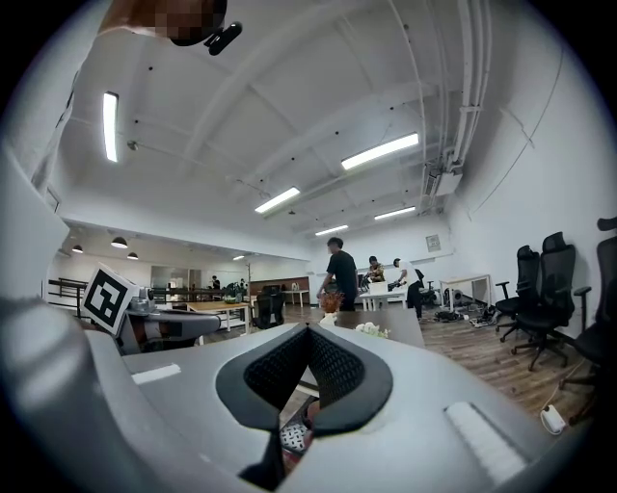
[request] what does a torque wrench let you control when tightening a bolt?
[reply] how tight it gets
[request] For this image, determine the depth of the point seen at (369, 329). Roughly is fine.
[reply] roughly 0.6 meters
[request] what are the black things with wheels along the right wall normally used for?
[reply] they're office chairs, used for sitting on, usually at a desk.
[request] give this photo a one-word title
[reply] workspace
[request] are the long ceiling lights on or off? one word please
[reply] on
